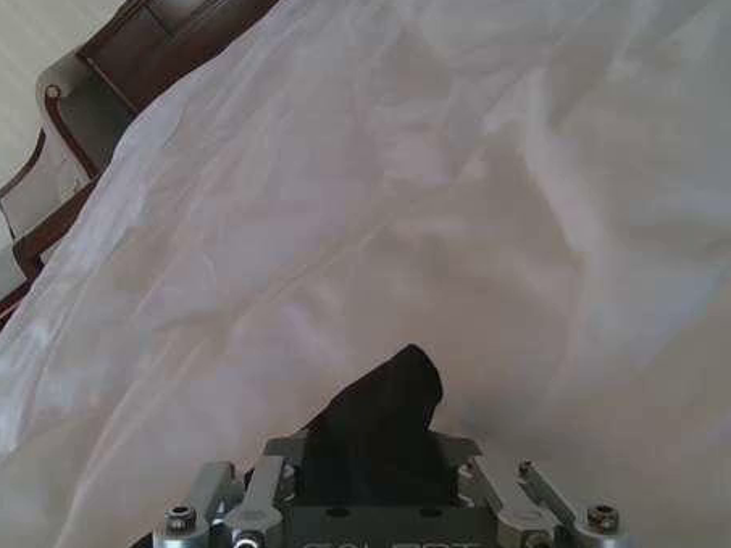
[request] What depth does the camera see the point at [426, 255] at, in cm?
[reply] Roughly 32.2 cm.
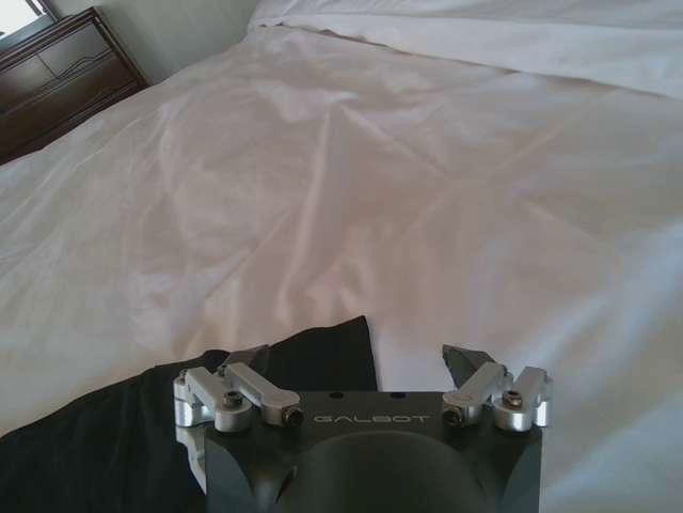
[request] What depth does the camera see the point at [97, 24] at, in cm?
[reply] Roughly 231.7 cm.
